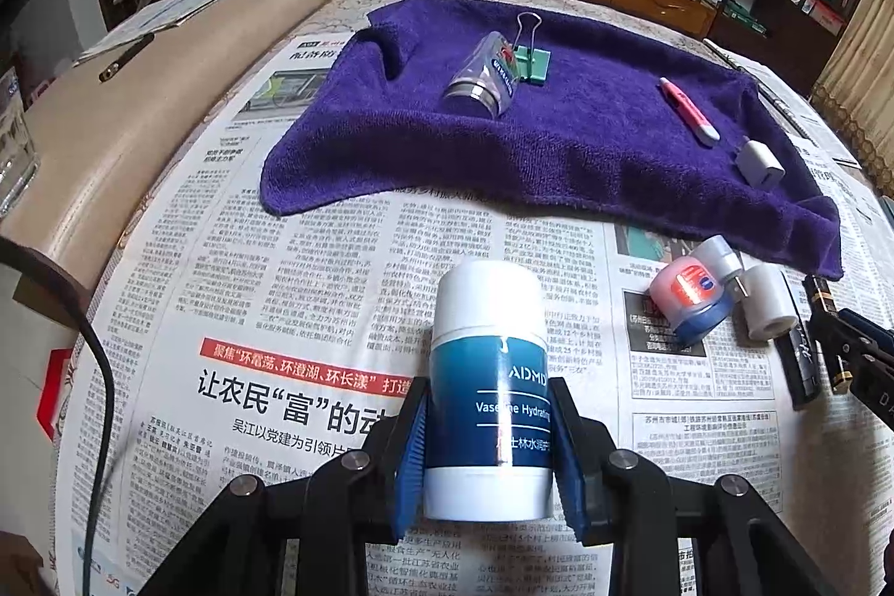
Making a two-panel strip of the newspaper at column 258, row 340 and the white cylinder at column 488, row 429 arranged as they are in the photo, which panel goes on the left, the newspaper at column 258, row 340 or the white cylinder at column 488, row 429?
The newspaper.
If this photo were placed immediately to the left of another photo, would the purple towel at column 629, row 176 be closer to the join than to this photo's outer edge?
Yes.
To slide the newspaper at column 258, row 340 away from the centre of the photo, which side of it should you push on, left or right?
Right.
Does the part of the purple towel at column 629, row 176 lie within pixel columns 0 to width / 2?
No.
